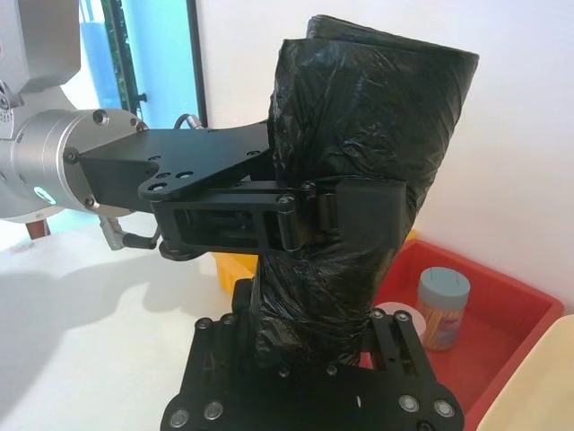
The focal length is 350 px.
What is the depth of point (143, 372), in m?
0.373
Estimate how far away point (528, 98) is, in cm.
34.0
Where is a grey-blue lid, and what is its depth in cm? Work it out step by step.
Location: (443, 287)
Opposite edges: (420, 282), (468, 294)
Size in pixels = √((468 − 420)² + (294 − 282)²) = 49 px
Actual size ≈ 4.7 cm
Depth = focal length × actual size ÷ size in pixels = 350 × 4.7 ÷ 49 = 33.6 cm
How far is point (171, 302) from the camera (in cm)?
46.2
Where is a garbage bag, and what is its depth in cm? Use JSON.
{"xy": [368, 101], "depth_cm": 8.5}
